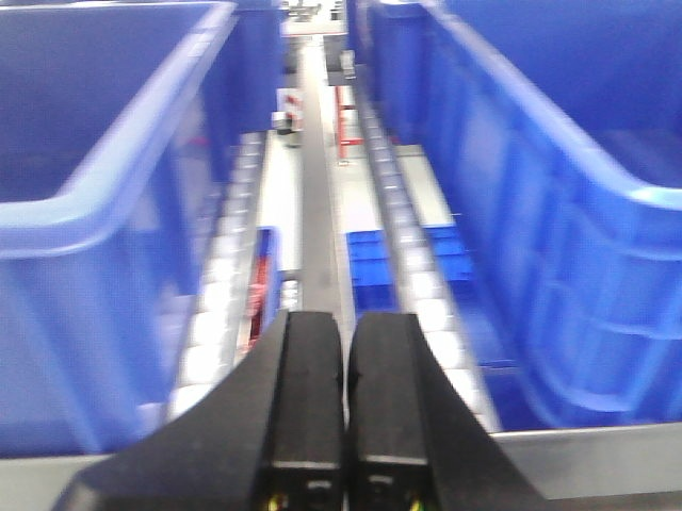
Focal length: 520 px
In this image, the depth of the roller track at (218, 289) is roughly 427 mm.
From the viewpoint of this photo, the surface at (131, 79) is 569 mm away.
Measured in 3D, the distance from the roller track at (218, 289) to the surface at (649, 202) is 311 mm.
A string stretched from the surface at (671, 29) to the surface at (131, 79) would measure 607 mm.
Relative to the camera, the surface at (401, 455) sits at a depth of 74 mm.
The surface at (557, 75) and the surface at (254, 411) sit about 671 mm from each other.
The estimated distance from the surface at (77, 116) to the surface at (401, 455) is 611 mm.
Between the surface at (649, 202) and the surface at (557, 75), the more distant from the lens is the surface at (557, 75).
